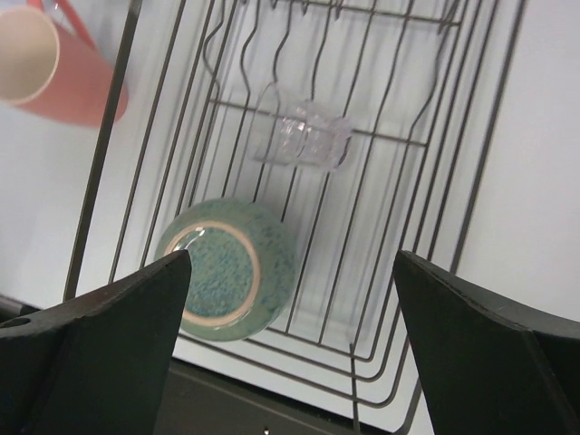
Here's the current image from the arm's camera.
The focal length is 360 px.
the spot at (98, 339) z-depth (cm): 8.1
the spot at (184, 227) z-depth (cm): 24.5
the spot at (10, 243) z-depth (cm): 40.0
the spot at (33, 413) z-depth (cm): 6.5
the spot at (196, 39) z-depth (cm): 36.5
